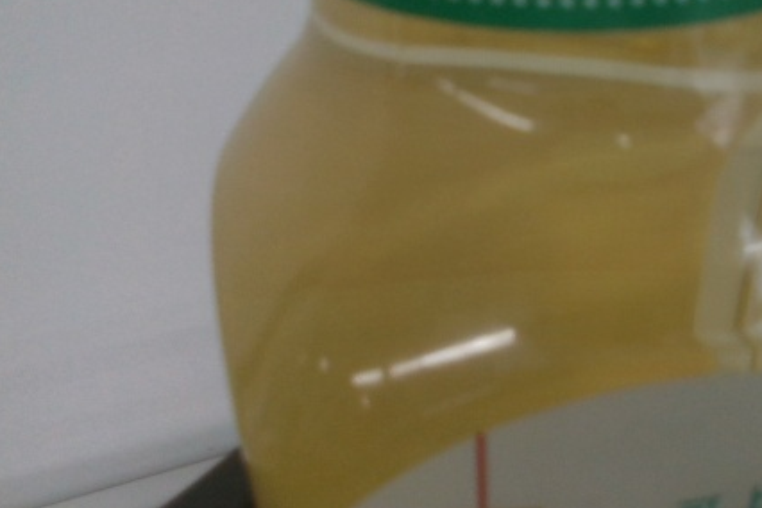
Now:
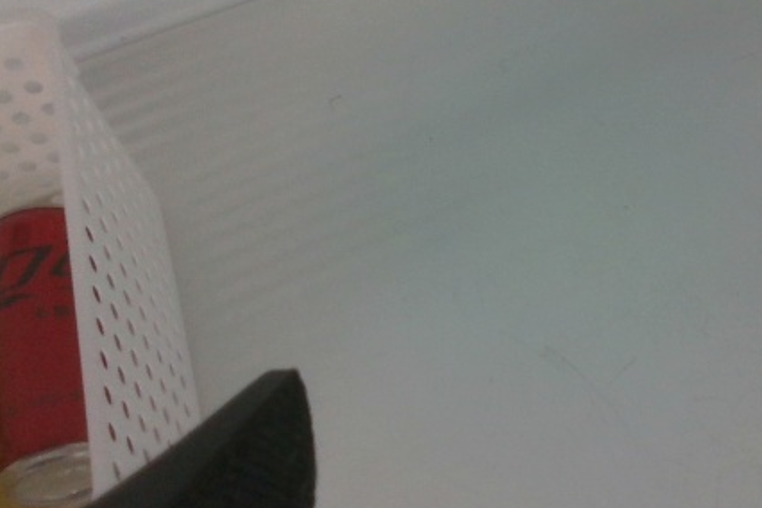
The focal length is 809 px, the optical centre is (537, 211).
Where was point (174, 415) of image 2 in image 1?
out of view
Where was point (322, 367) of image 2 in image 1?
out of view
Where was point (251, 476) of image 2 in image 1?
on the gripper
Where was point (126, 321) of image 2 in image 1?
out of view
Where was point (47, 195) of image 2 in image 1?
out of view
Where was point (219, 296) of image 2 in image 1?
out of view
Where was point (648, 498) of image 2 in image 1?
out of view
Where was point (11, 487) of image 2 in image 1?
out of view
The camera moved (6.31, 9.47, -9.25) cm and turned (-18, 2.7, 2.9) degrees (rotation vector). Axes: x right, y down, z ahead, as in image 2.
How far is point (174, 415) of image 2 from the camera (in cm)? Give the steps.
Same point in image 1: out of view, so can't triangulate
Depth by eye ≈ 35.6 cm
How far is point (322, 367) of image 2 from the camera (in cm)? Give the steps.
Same point in image 1: out of view, so can't triangulate
Depth by eye ≈ 43.4 cm
